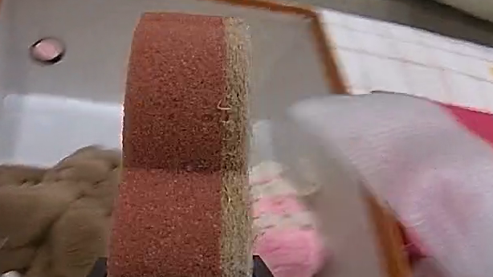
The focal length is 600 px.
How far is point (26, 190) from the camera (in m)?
0.283
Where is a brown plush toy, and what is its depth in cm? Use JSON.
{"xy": [46, 222], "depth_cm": 27.6}
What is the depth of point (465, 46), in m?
0.647
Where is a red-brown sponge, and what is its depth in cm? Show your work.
Location: (180, 258)
Opposite edges: (113, 219), (249, 225)
Size in pixels = √((249 − 113)² + (225 − 219)²) = 136 px
True size ≈ 3.0 cm
Distance = focal length × true size ÷ size in pixels = 600 × 3.0 ÷ 136 = 13.2 cm
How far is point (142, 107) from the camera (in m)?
0.139
